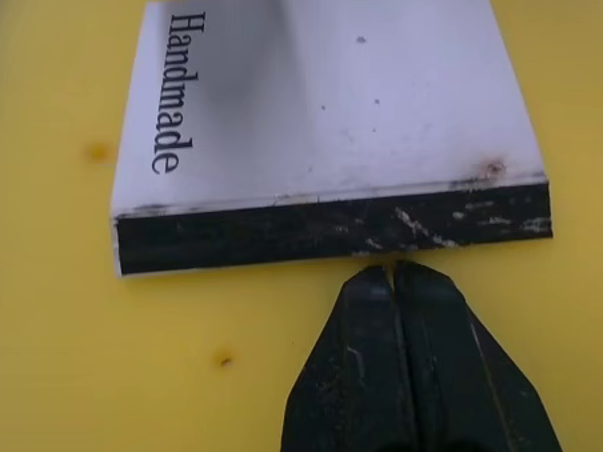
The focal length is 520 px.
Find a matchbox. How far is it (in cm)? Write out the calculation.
Pixel: (327, 95)
Edge pixels: (120, 139), (525, 103)
Size in pixels = sqrt((525 - 120)^2 + (139 - 103)^2) = 407 px
Real size ≈ 8.4 cm
Distance from the camera = focal length * real size / size in pixels = 520 * 8.4 / 407 = 10.7 cm
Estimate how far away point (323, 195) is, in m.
0.096
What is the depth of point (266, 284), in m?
0.103
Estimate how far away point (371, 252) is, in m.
0.097
